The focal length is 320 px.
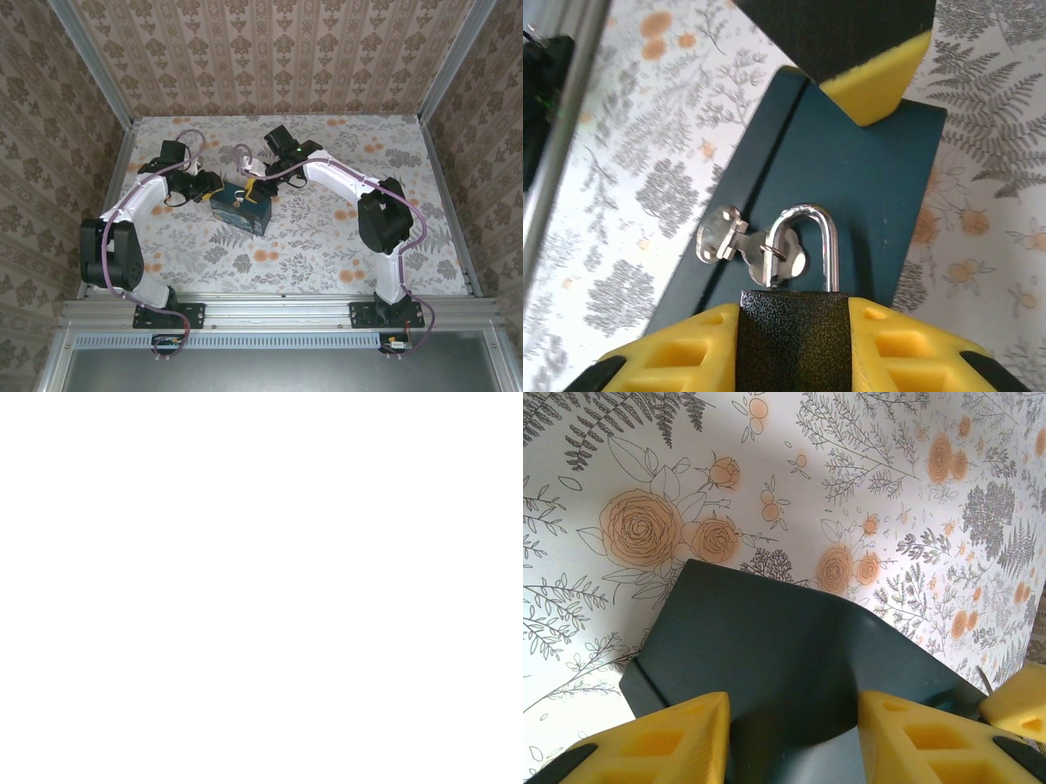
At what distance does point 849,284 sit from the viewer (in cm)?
10.8

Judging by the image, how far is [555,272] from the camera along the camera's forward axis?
0.27m

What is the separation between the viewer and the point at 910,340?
0.07 meters

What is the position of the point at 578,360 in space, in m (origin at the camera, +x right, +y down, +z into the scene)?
(-0.159, 0.126, 0.241)

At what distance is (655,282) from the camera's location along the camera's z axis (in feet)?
0.83

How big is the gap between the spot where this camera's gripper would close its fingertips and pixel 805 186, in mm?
50

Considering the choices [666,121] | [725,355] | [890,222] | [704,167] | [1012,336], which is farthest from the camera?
[666,121]

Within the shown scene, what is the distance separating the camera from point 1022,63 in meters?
0.27

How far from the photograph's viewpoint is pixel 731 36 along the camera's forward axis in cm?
33.8

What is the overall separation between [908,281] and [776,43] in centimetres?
18.9

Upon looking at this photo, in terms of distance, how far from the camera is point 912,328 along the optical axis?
0.236 feet

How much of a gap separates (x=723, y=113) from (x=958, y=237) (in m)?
0.23

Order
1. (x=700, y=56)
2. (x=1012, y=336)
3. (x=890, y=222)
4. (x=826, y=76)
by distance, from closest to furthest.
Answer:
(x=826, y=76)
(x=890, y=222)
(x=1012, y=336)
(x=700, y=56)

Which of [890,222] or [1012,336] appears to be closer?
[890,222]

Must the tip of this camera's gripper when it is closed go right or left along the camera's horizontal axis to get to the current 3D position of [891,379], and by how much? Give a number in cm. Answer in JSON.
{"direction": "right", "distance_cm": 1.8}

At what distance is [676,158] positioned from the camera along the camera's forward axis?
11.52 inches

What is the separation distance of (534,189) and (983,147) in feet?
1.33

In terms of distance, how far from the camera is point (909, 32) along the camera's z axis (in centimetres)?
8.8

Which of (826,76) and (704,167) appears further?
(704,167)

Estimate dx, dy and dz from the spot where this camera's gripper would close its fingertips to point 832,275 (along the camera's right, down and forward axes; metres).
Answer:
(0.013, -0.011, 0.005)

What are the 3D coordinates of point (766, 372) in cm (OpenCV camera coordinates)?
(-0.5, 4.1, 7.3)

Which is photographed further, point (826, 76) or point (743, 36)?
point (743, 36)

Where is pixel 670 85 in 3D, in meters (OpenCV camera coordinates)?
(-0.120, -0.114, 0.328)

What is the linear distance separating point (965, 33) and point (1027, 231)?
0.18 metres

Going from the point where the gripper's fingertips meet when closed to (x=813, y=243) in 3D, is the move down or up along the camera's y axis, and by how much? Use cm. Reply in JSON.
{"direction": "up", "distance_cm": 1.9}

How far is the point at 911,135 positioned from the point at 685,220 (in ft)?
0.66

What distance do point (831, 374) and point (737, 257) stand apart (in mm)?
59
